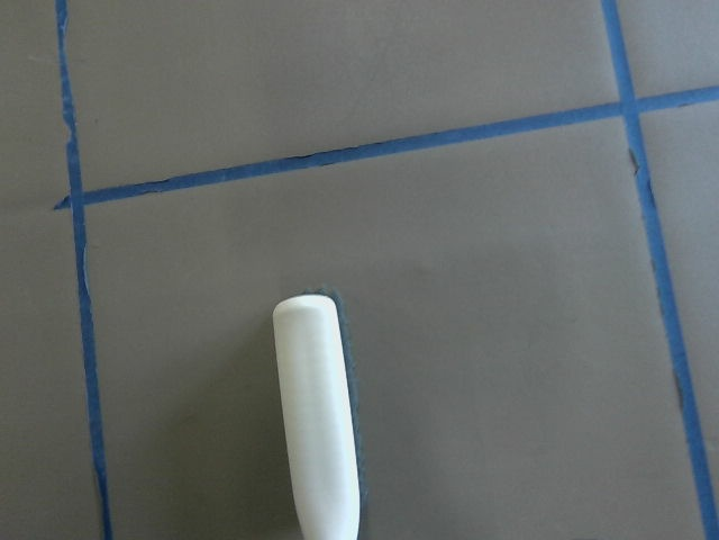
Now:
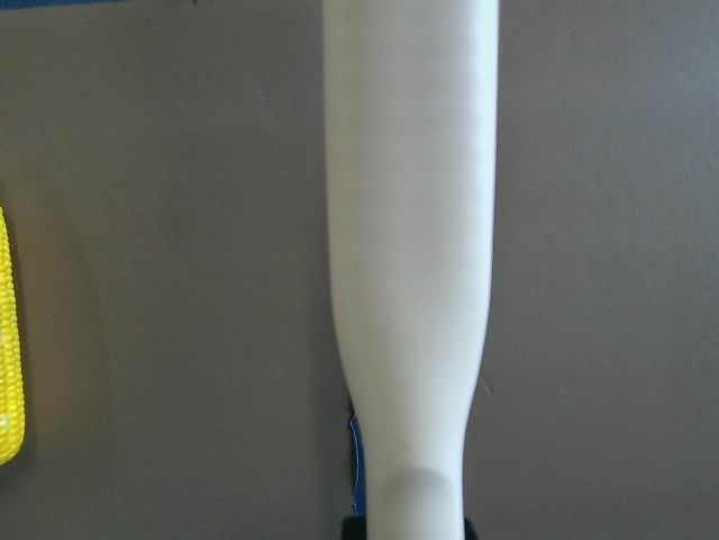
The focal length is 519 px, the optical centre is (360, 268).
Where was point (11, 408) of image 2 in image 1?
out of view
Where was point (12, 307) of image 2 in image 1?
out of view
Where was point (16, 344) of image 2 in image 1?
out of view
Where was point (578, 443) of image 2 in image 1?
out of view
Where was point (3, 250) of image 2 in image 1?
out of view
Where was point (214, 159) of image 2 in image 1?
out of view
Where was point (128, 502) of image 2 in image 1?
out of view
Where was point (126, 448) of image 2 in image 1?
out of view
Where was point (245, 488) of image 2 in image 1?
out of view
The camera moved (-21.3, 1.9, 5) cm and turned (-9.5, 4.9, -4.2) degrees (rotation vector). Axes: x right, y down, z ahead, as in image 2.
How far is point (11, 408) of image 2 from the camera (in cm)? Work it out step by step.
In image 1: out of view, so can't triangulate
Depth by eye ≈ 29.3 cm
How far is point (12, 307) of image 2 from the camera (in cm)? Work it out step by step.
In image 1: out of view, so can't triangulate
Depth by eye ≈ 29.8 cm
